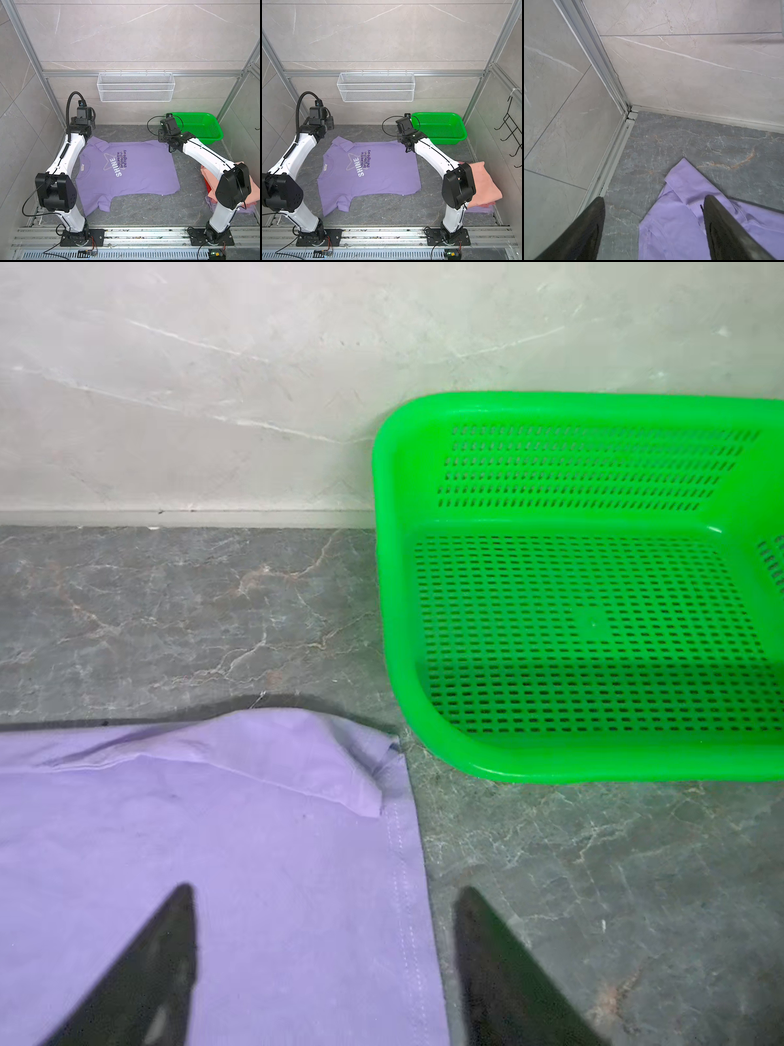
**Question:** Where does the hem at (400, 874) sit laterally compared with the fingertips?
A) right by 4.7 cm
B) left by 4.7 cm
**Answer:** A) right by 4.7 cm

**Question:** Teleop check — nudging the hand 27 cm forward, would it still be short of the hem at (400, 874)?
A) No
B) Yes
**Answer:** A) No

